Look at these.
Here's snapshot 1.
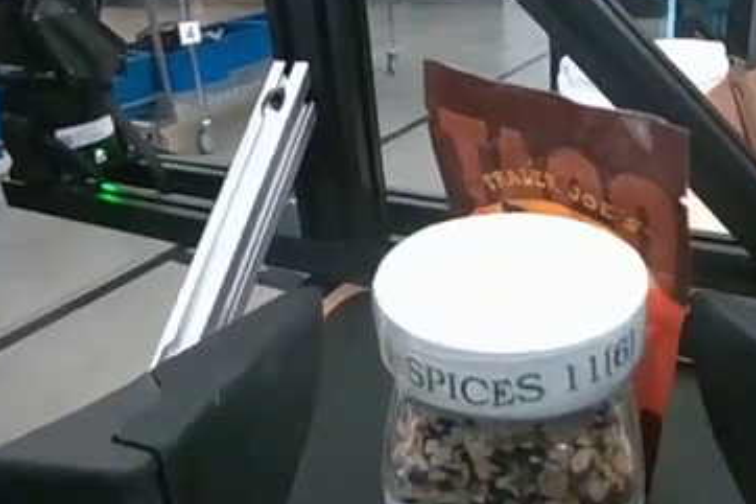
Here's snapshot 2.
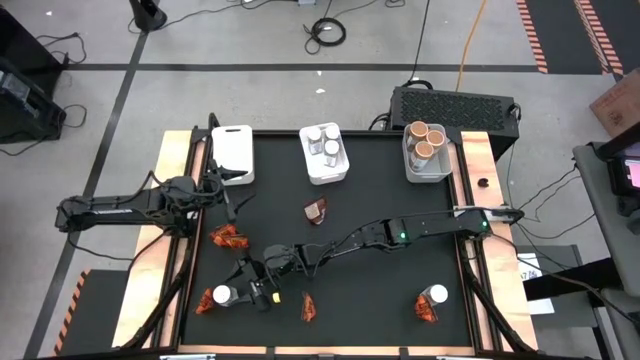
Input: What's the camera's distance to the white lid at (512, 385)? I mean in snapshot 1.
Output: 4 inches
